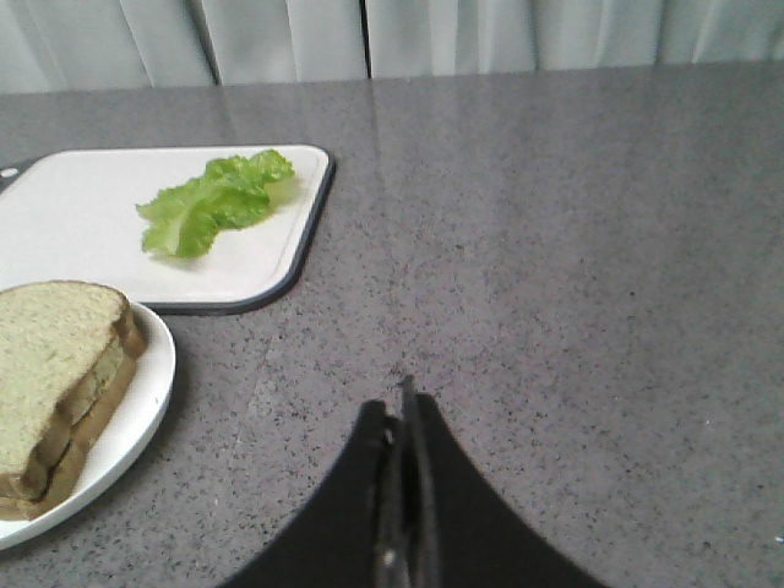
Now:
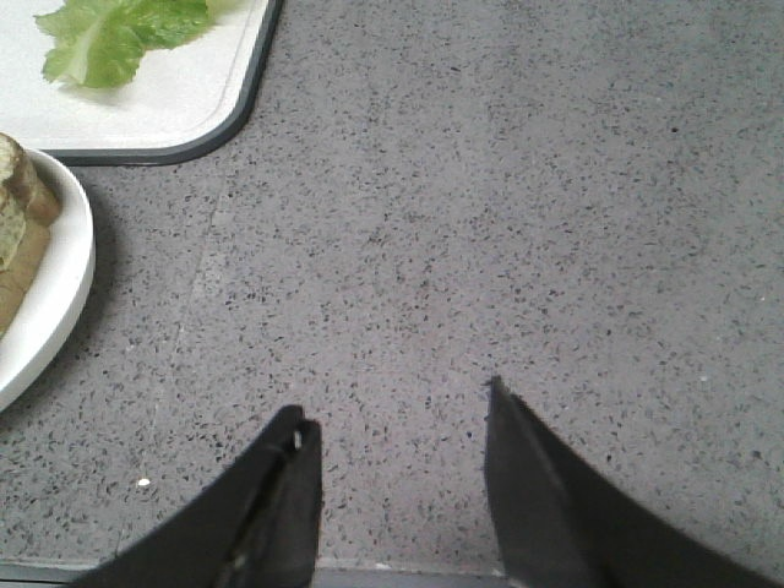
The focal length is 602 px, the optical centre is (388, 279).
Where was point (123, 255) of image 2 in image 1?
[193, 382]
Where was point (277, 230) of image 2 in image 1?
[317, 364]
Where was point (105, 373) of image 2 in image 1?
[175, 474]
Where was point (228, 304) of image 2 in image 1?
[276, 420]
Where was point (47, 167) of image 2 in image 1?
[140, 314]
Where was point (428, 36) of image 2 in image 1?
[437, 223]
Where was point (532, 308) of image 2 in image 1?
[522, 426]
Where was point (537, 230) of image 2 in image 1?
[524, 367]
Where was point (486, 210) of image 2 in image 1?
[484, 350]
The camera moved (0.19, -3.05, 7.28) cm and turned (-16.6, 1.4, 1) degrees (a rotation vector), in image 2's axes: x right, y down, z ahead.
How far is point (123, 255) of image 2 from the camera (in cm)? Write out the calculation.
Same point in image 1: (193, 382)
Lens distortion: small
With the camera's turn undone = (193, 382) rotated by (16.6, -1.4, -1) degrees = (178, 210)
Shift in x = 178 − 123 = 55 px
Pixels from centre = 178 − 388 = -210 px
Depth = (focal length × move right − pixels from centre × move ahead) / shift = (602 × 0.19 − (-210) × 7.28) / 55 = (114.38 − (-1528.8)) / 55 = 1643.18 / 55 = 29.9 cm
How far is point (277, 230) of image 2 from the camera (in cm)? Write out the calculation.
Same point in image 1: (317, 364)
Lens distortion: small
With the camera's turn undone = (317, 364) rotated by (16.6, -1.4, -1) degrees = (302, 190)
Shift in y = 190 − 230 = -40 px
Pixels from centre = 190 − 279 = -89 px
Depth = (focal length × move down − pixels from centre × move ahead) / shift = (602 × (-3.05) − (-89) × 7.28) / (-40) = (-1836.1 − (-647.92)) / (-40) = -1188.18 / (-40) = 29.7 cm
